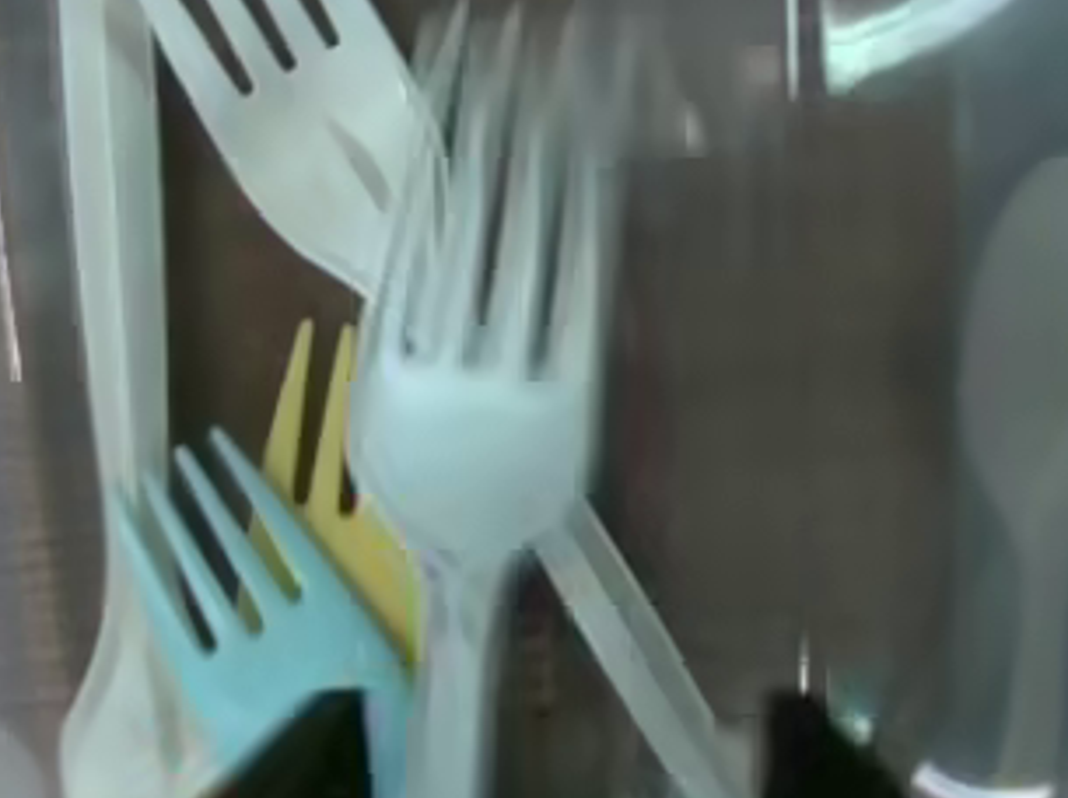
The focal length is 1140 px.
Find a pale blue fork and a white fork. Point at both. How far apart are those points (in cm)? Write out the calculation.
Pale blue fork: pixel (313, 652), depth ≈ 14.9 cm
White fork: pixel (313, 117), depth ≈ 15.5 cm
Offset across the image ≈ 7.1 cm
Depth offset = 15.5 − 14.9 = 0.6 cm
Distance = √(offset across the image² + depth offset²) = √(7.1² + 0.6²) = 7.1 cm
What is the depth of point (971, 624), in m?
0.20
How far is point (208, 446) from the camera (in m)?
0.16
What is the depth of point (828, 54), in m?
0.17
